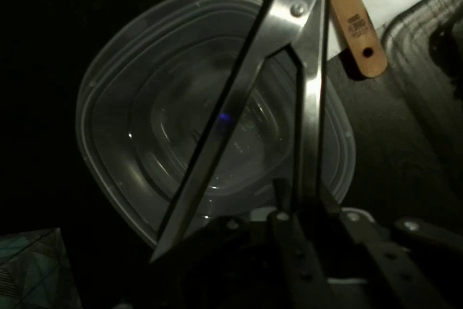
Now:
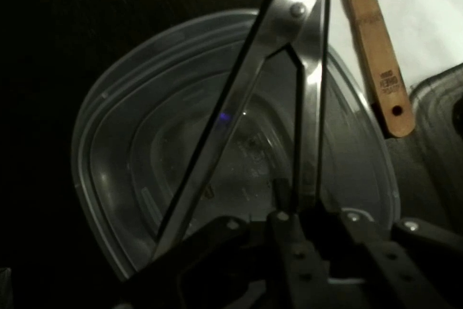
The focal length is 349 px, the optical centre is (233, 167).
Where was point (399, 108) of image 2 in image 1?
[370, 50]
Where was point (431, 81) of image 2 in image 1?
[403, 17]
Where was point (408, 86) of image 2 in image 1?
[379, 25]
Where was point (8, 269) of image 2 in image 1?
[58, 228]
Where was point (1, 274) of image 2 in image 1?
[53, 233]
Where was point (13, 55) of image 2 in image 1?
[25, 54]
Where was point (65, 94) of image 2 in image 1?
[73, 80]
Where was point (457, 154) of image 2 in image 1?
[437, 85]
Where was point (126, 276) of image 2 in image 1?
[135, 224]
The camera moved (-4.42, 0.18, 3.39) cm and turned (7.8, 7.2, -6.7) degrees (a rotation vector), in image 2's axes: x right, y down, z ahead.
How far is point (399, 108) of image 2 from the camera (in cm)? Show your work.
In image 1: (370, 50)
Lens distortion: small
Corrected for the turn = (370, 50) rotated by (-7.8, -7.2, 6.7) degrees = (327, 117)
Parallax in x = 327 - 399 = -72 px
Pixels from centre = 327 - 233 = 94 px
Depth = (focal length * move right - pixels from centre * move ahead) / parallax = (349 * (-4.42) - 94 * 3.39) / (-72) = (-1542.58 - 318.66) / (-72) = -1861.24 / (-72) = 25.9 cm
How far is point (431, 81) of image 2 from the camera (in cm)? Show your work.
In image 1: (403, 17)
Lens distortion: small
Corrected for the turn = (403, 17) rotated by (-7.8, -7.2, 6.7) degrees = (358, 93)
Parallax in x = 358 - 431 = -73 px
Pixels from centre = 358 - 233 = 125 px
Depth = (focal length * move right - pixels from centre * move ahead) / parallax = (349 * (-4.42) - 125 * 3.39) / (-73) = (-1542.58 - 423.75) / (-73) = -1966.33 / (-73) = 26.9 cm
